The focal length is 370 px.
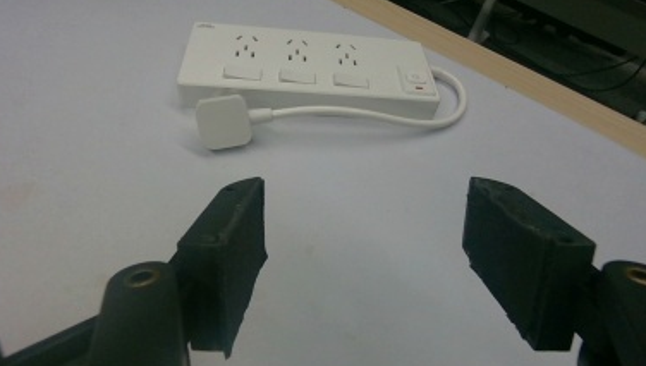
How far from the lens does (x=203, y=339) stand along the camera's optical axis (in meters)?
0.073

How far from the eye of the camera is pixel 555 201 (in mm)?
293

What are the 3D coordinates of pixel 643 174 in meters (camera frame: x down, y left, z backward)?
(-0.008, -0.287, -0.326)

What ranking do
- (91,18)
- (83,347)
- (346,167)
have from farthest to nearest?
(91,18)
(346,167)
(83,347)

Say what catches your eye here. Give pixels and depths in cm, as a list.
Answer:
- white power strip (306, 64): 31.8 cm
- white plug (224, 122): 26.7 cm

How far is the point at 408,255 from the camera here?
9.75 inches

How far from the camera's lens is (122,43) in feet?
1.129

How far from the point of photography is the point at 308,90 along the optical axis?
0.298 m

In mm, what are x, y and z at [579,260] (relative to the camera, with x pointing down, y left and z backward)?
(14, -47, -67)

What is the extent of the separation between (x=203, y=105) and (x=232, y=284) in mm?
206

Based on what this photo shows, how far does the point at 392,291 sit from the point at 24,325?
0.200 meters

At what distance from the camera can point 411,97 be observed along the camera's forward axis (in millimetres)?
310

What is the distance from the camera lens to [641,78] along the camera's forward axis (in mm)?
1706

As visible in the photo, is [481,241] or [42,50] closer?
[481,241]

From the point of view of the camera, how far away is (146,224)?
0.781 feet

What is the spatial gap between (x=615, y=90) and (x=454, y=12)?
32.62 inches

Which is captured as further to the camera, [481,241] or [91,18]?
[91,18]

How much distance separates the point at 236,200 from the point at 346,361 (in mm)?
151
